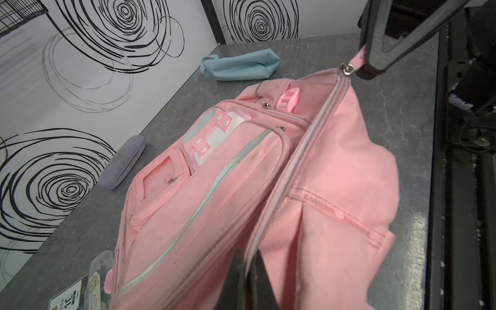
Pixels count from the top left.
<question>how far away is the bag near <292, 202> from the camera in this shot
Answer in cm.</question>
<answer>10.5 centimeters</answer>
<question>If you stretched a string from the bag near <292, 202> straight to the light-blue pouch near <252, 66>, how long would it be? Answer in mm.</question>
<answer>494 millimeters</answer>
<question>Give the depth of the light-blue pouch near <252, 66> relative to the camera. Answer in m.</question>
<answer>0.513 meters</answer>
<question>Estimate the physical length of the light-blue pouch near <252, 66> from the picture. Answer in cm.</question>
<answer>26.2 centimeters</answer>
